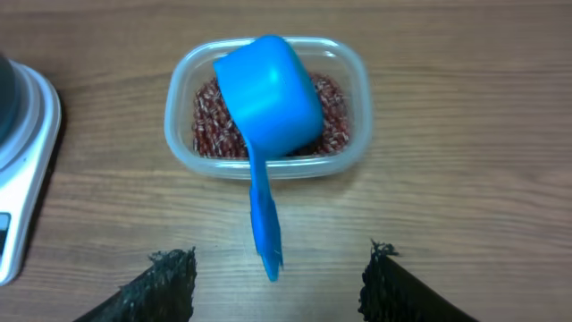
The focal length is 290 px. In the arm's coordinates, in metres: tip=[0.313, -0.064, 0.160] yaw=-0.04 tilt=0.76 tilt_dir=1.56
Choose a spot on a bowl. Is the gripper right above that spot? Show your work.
Bowl: at (331, 59)
Going straight down, the gripper lands at: (289, 262)
Gap right in the image ≈ 0.036 m
Gap up in the image ≈ 0.162 m
Image right, in the arm's axes = (cos(yaw), sin(yaw)) = (cos(-0.04), sin(-0.04)) = (0.999, -0.040)
Image up, in the arm's axes = (-sin(yaw), cos(yaw)) = (0.040, 0.999)
Move = gap right · image right + gap up · image up = 0.036 · (0.999, -0.040) + 0.162 · (0.040, 0.999) = (0.042, 0.160) m
New position = tip + move = (0.313, -0.064) + (0.042, 0.160) = (0.355, 0.096) m
Distance to move = √(0.042² + 0.160²) = 0.165 m
Lined up (within 0.02 m)? 0.165 ≥ 0.02, so no
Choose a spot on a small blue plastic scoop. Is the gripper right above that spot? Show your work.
Small blue plastic scoop: at (264, 83)
Going straight down, the gripper lands at: (289, 262)
Gap right in the image ≈ -0.014 m
Gap up in the image ≈ 0.107 m
Image right, in the arm's axes = (cos(yaw), sin(yaw)) = (cos(-0.04), sin(-0.04)) = (0.999, -0.040)
Image up, in the arm's axes = (-sin(yaw), cos(yaw)) = (0.040, 0.999)
Move = gap right · image right + gap up · image up = -0.014 · (0.999, -0.040) + 0.107 · (0.040, 0.999) = (-0.010, 0.107) m
New position = tip + move = (0.313, -0.064) + (-0.010, 0.107) = (0.303, 0.043) m
Distance to move = √((-0.010)² + 0.107²) = 0.107 m
Lined up (within 0.02 m)? 0.107 ≥ 0.02, so no
